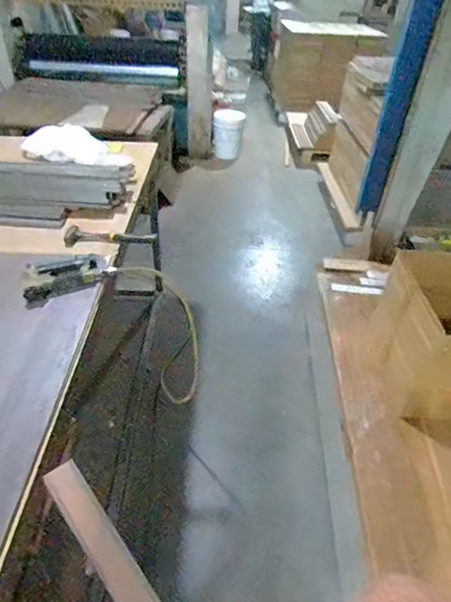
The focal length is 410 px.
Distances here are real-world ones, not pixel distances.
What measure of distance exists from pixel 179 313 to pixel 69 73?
5.186 feet

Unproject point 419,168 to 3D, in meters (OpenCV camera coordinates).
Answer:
(0.916, -0.626, 1.948)

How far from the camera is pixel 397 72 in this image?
1.69 meters

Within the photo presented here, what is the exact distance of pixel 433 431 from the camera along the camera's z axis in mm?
1343

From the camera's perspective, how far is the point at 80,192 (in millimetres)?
1307

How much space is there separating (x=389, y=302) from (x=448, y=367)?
0.960ft

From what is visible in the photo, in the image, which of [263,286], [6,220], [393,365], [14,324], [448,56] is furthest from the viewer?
[263,286]

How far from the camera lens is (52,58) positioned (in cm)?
236.0

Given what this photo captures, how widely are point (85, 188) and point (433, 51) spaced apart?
1.46 m

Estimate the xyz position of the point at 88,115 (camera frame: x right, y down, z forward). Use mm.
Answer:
(-844, -1143, 2543)

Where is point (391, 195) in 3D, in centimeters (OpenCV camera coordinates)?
(81.1, -51.3, 201.0)

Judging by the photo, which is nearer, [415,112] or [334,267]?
[415,112]

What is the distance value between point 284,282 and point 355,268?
523mm

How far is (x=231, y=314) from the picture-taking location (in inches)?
95.48

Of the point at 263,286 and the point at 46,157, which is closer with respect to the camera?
the point at 46,157

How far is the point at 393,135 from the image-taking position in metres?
1.86

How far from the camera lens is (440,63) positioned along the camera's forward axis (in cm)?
167.1

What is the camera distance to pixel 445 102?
176.3 centimetres

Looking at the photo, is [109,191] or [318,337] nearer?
[109,191]

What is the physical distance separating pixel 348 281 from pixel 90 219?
1250mm

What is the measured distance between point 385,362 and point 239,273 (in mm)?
1251

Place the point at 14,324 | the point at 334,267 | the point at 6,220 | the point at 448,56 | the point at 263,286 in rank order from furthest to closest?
1. the point at 263,286
2. the point at 334,267
3. the point at 448,56
4. the point at 6,220
5. the point at 14,324

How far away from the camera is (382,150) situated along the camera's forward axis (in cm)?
191.5
